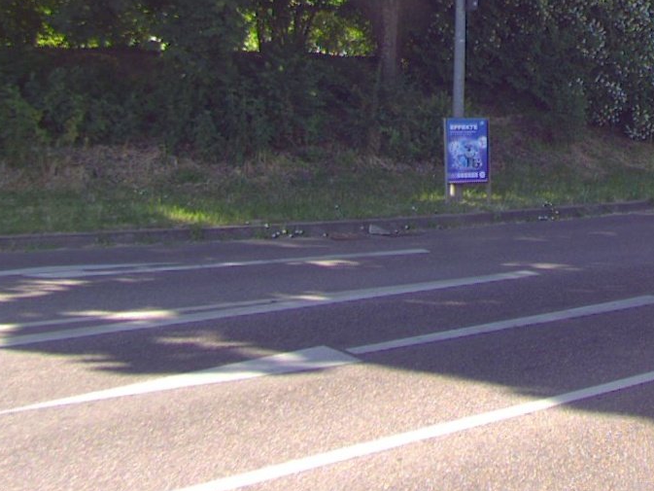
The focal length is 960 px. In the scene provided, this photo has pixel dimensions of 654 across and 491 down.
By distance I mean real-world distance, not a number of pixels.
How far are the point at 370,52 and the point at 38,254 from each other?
1088 centimetres

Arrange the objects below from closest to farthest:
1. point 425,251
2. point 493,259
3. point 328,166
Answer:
point 493,259
point 425,251
point 328,166

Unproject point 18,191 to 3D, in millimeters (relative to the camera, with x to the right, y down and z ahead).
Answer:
(-3780, -701, 12828)

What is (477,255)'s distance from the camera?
977 cm

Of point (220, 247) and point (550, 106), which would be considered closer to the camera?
point (220, 247)

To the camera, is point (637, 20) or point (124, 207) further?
point (637, 20)

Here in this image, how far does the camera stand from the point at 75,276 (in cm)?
889

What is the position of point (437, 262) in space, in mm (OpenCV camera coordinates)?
(1073, 159, 9317)

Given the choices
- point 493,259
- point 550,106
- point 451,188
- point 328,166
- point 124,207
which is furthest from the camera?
point 550,106

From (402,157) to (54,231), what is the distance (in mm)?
6573

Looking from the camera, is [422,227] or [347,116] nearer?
[422,227]

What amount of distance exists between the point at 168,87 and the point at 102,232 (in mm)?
4357

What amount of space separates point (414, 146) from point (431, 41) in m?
3.57

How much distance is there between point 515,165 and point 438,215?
462cm

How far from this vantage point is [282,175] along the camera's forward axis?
1465 cm

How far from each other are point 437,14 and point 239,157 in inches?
231

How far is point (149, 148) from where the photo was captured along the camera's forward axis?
47.8 feet

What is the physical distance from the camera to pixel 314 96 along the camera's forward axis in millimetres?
15820

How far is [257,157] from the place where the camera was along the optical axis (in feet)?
48.7

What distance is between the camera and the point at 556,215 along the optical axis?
42.9 feet

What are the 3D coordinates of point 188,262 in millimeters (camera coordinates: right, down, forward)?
(-1276, 127, 9589)

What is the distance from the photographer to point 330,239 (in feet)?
36.0

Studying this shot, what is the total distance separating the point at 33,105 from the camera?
46.8 ft
